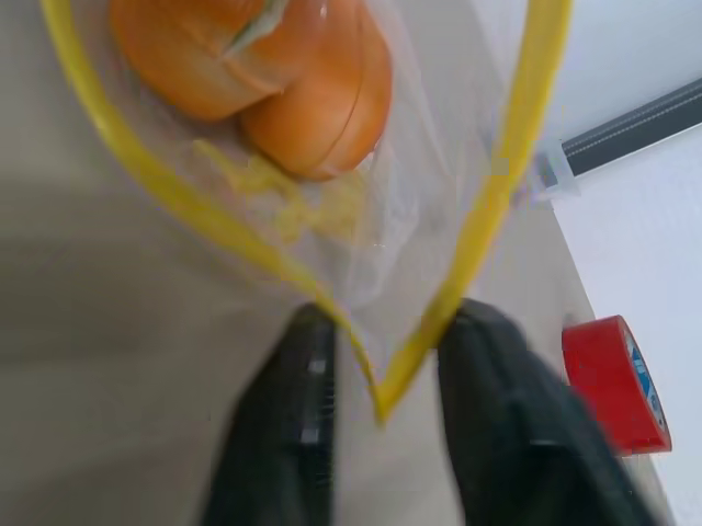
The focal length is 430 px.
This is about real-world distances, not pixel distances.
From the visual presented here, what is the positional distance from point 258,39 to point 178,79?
20mm

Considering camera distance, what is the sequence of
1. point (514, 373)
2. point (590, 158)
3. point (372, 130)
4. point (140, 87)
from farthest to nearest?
1. point (590, 158)
2. point (372, 130)
3. point (140, 87)
4. point (514, 373)

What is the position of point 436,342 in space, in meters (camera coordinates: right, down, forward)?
(0.018, 0.016, 0.086)

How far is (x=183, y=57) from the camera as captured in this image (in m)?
0.087

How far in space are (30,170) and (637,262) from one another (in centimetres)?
78.9

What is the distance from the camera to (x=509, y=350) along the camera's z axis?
0.072 m

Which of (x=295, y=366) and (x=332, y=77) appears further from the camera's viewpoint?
(x=332, y=77)

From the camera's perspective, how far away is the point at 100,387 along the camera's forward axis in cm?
7.6

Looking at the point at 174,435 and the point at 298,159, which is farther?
the point at 298,159

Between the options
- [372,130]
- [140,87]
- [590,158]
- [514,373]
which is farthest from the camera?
[590,158]

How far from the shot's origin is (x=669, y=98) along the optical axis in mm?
661

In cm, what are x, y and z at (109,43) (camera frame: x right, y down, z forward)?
(-5.1, -4.7, 9.1)

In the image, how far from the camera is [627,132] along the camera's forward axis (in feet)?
2.218

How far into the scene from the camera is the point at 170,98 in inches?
3.78

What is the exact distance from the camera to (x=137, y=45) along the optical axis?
0.287ft

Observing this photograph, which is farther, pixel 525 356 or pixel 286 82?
pixel 286 82

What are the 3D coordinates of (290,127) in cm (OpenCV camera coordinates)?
(-1.5, -3.6, 11.3)

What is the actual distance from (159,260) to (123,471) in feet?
0.132

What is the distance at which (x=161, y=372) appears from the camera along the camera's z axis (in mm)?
83

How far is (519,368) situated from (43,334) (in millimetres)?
79

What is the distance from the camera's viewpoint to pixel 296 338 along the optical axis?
3.05 inches

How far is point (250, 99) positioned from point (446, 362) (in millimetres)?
74
